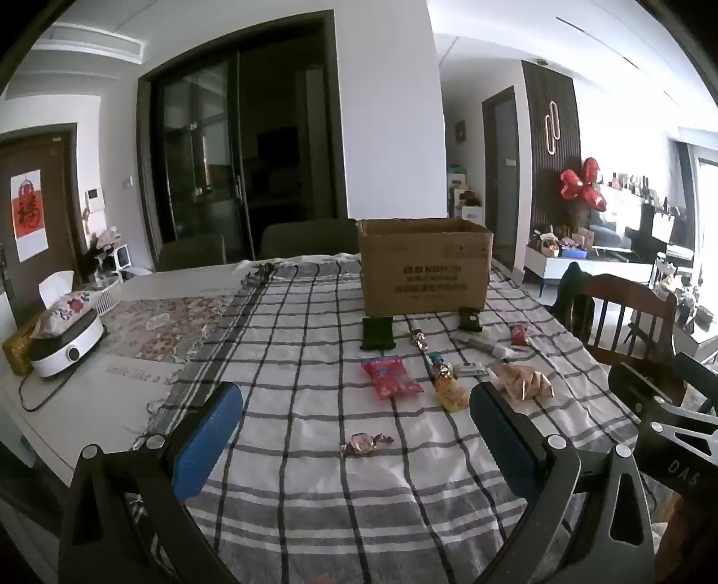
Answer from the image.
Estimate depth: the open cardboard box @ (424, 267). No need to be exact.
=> 45 cm
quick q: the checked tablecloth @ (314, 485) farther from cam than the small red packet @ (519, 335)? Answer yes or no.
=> no
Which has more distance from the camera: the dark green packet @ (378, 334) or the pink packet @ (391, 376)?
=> the dark green packet
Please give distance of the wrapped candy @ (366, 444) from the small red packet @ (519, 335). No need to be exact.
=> 29 cm
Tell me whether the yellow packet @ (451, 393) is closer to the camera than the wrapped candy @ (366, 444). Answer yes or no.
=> no
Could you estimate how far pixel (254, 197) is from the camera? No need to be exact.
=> 168 cm
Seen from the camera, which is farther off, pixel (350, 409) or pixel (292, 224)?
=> pixel (292, 224)
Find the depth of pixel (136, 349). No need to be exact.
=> 43 cm
